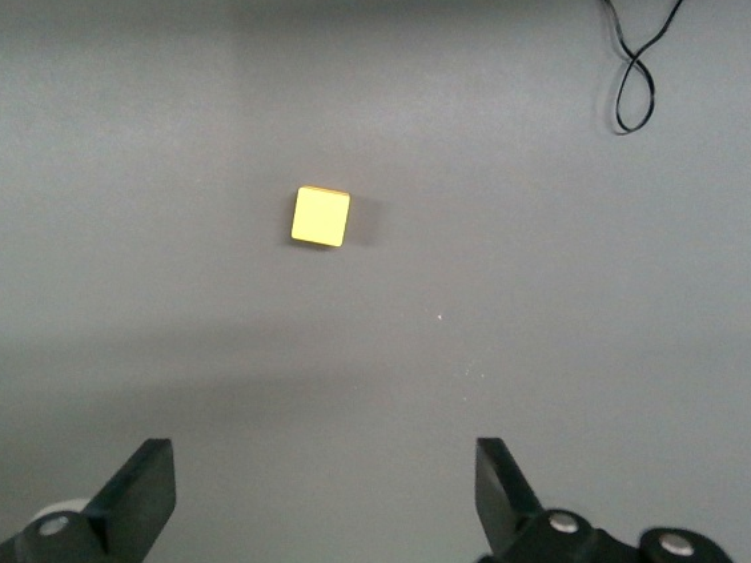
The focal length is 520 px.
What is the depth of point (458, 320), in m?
0.574
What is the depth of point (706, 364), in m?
0.588
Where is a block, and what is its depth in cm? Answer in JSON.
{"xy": [322, 206], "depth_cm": 50.0}
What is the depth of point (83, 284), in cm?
56.0
